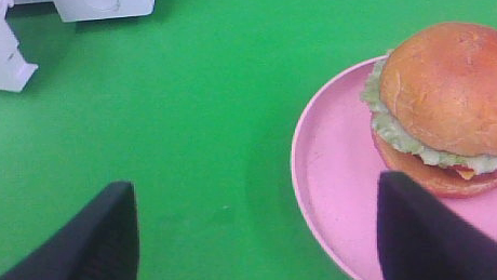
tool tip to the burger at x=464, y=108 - 250 mm
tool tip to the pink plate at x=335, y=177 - 295 mm
